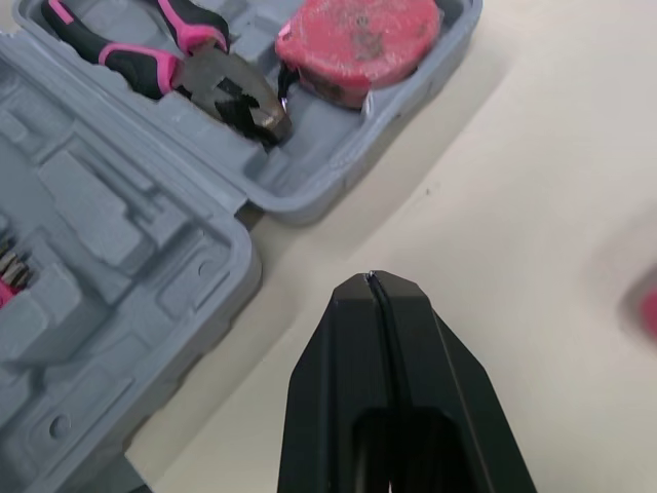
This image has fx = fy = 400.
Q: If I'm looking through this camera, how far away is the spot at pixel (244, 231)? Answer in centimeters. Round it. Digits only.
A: 13
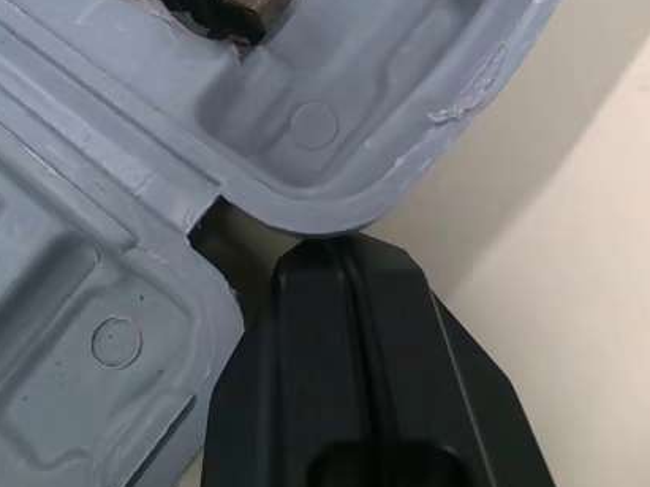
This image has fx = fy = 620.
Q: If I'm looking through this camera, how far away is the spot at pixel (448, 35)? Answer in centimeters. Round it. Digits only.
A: 10
